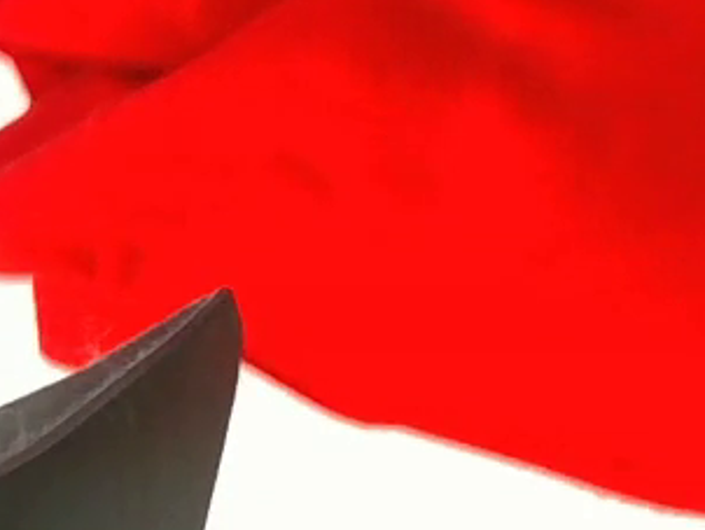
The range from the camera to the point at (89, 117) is 26.4 centimetres.
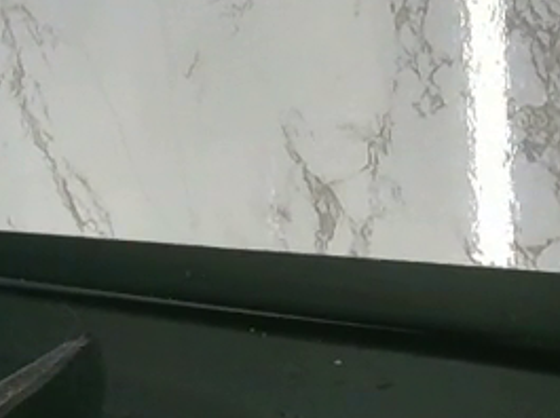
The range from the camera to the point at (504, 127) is 28.1 centimetres.
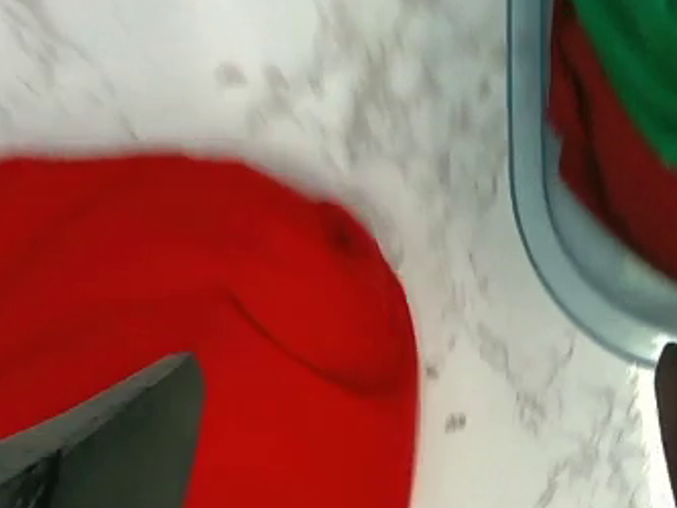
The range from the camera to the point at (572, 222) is 33.5 centimetres.
